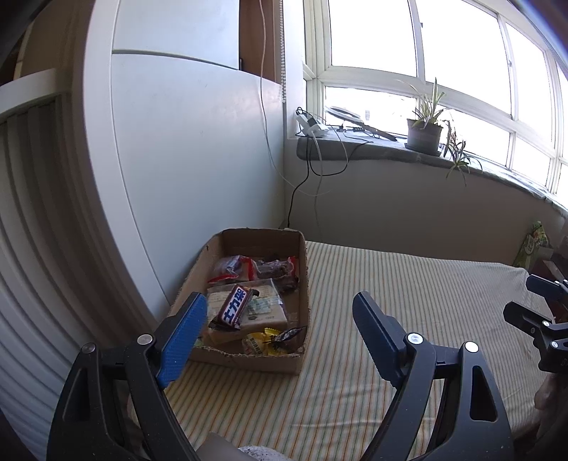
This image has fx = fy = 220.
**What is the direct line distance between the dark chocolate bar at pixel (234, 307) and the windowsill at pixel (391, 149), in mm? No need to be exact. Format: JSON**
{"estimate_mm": 665}

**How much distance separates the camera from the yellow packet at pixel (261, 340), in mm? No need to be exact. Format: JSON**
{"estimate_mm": 241}

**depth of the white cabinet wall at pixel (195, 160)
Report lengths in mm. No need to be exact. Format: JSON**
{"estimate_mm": 316}

